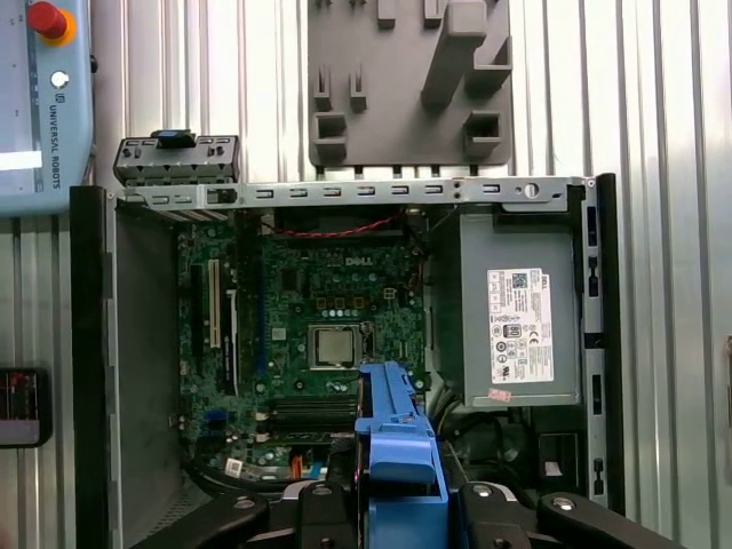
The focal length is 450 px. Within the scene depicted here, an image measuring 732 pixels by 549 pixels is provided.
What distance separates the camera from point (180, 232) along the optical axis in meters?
0.448

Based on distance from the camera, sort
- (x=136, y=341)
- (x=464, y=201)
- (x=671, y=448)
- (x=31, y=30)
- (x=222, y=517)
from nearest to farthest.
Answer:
(x=222, y=517)
(x=464, y=201)
(x=136, y=341)
(x=31, y=30)
(x=671, y=448)

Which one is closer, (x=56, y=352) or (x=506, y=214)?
(x=506, y=214)

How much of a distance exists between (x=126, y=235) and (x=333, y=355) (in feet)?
0.695

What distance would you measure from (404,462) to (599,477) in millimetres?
247

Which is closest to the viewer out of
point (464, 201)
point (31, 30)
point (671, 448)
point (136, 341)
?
point (464, 201)

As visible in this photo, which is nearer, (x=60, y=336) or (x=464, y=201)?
(x=464, y=201)

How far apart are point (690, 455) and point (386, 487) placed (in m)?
0.499

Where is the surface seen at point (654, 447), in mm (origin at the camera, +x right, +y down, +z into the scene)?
(301, 175, 467)

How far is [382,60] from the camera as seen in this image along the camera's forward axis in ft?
1.505

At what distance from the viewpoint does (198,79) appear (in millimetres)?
467

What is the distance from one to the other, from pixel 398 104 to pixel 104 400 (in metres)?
0.368

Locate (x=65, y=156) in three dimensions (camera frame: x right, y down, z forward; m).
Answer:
(-0.283, -0.117, 0.421)

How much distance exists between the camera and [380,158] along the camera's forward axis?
460mm

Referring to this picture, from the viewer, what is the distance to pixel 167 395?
423 millimetres

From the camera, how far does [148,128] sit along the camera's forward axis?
0.466 m

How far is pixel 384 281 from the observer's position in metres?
0.444

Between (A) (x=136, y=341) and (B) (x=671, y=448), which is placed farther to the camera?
(B) (x=671, y=448)

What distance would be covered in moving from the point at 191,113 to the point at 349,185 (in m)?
0.268

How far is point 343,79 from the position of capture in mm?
458

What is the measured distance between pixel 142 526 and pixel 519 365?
0.309 metres

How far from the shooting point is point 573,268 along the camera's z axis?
30.7 centimetres

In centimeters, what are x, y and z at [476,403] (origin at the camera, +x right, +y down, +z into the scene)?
(7.5, 8.3, 30.6)
